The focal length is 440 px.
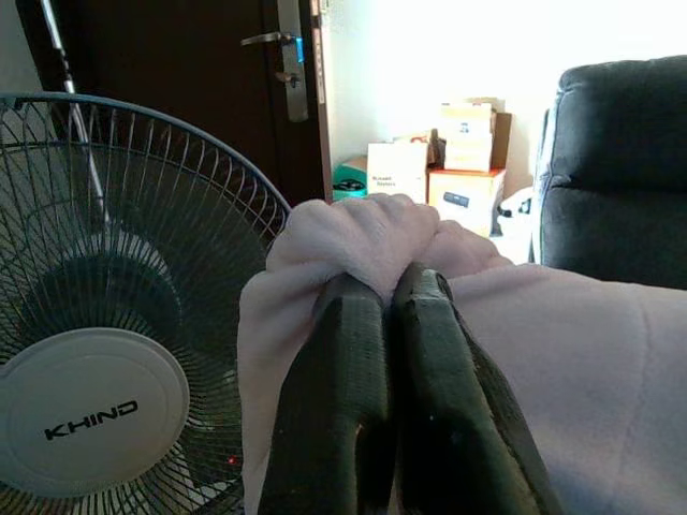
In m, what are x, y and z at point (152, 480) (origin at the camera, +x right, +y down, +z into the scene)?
(-0.132, 0.149, 0.286)

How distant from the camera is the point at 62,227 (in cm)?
26.2

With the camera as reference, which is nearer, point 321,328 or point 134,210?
point 321,328

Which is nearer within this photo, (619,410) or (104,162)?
(619,410)

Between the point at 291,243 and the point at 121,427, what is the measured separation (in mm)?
219

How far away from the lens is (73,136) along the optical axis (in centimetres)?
26.0

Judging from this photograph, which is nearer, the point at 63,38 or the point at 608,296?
the point at 608,296

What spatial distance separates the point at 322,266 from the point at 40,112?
25.0cm

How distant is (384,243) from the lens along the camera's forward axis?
0.319 feet

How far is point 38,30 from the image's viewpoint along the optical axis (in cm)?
109.4

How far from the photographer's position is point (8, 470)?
0.760 ft

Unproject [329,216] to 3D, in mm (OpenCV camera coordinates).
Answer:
(-5, -9, 103)

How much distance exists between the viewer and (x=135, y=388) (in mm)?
253

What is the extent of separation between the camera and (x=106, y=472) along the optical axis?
0.257 metres

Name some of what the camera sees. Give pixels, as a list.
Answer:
- dark door (216,97)

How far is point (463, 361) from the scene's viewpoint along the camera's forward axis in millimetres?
62

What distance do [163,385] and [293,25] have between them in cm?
86.2

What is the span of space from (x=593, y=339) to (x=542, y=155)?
804mm
